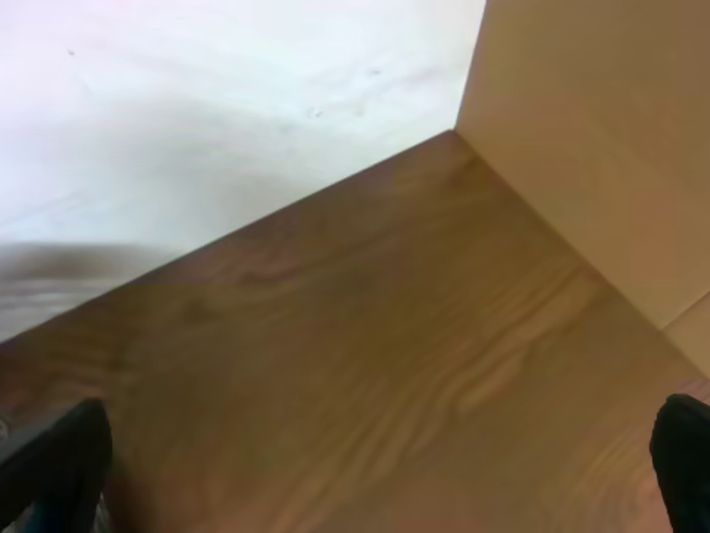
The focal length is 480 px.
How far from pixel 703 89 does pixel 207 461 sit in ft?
1.930

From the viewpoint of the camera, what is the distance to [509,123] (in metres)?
0.631

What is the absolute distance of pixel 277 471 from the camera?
0.494 meters

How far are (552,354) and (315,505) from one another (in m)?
0.314

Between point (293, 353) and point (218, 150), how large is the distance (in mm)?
241

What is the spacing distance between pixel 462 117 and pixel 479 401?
1.385 feet

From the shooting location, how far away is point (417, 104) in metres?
0.659

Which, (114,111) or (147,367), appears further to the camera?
(147,367)

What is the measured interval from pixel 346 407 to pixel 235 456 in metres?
0.123

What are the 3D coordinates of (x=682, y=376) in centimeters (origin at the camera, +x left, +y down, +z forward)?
(-39.0, 13.1, 54.0)

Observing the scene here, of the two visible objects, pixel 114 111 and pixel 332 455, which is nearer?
pixel 114 111

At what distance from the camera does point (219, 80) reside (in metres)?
0.466

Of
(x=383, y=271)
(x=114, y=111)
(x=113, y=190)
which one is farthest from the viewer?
(x=383, y=271)

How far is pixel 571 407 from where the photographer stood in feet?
1.718

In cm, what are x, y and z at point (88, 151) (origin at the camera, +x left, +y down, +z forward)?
(24.0, -10.4, 44.9)

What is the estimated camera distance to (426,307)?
59.1 centimetres

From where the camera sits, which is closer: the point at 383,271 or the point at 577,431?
the point at 577,431

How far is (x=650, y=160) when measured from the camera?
477mm

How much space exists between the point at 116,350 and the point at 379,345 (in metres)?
0.300

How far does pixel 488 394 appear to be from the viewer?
0.533 metres

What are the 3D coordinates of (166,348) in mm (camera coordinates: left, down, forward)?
(214, 94, 564)

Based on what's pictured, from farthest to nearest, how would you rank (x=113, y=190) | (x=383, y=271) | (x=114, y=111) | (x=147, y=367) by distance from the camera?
(x=383, y=271)
(x=147, y=367)
(x=113, y=190)
(x=114, y=111)

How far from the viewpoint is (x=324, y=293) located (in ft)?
1.969
